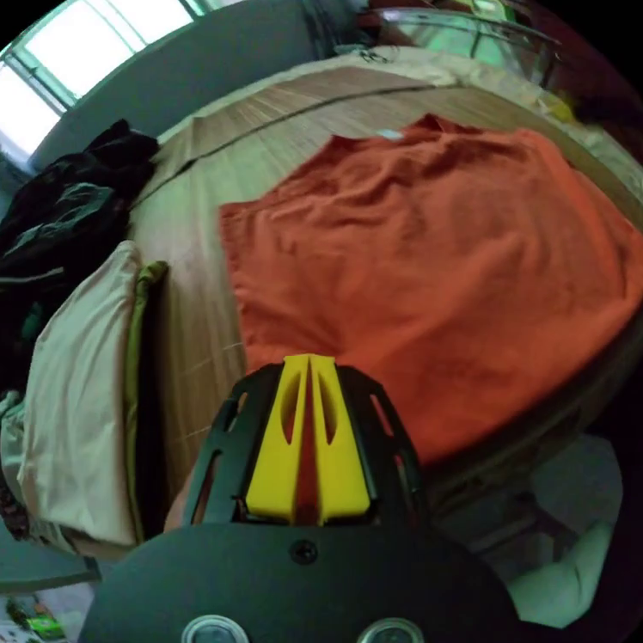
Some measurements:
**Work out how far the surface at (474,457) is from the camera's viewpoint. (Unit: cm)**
around 17.8 cm

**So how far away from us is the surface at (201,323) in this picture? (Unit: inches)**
around 12.9 in

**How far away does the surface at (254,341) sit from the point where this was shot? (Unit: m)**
around 0.270 m

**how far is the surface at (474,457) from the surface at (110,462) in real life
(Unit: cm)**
around 40.2 cm

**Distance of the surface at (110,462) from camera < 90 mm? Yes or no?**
no

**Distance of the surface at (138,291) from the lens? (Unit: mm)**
around 325 mm

